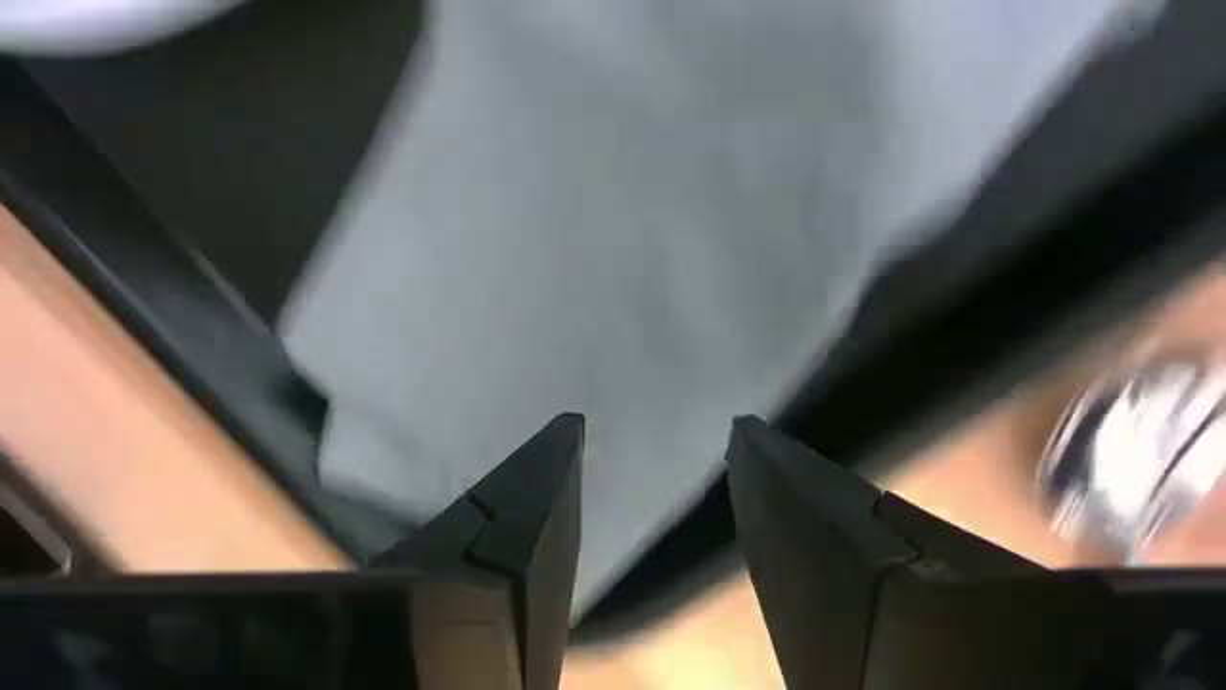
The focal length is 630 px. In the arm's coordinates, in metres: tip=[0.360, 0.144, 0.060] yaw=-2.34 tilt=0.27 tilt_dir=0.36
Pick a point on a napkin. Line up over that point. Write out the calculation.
Napkin: pixel (652, 211)
Spot straight below the gripper: (702, 362)
Error right in the image ≈ -0.014 m
Error up in the image ≈ 0.038 m
Image right, in the arm's axes = (cos(yaw), sin(yaw)) = (cos(-2.34), sin(-2.34)) = (-0.696, -0.718)
Image up, in the arm's axes = (-sin(yaw), cos(yaw)) = (0.718, -0.696)
Move = error right × image right + error up × image up = -0.014 × (-0.696, -0.718) + 0.038 × (0.718, -0.696) = (0.037, -0.016) m
New position = tip + move = (0.360, 0.144) + (0.037, -0.016) = (0.397, 0.128) m
Distance to move = √(0.037² + (-0.016)²) = 0.040 m
Already lined up (within 0.02 m)? 0.040 ≥ 0.02, so no
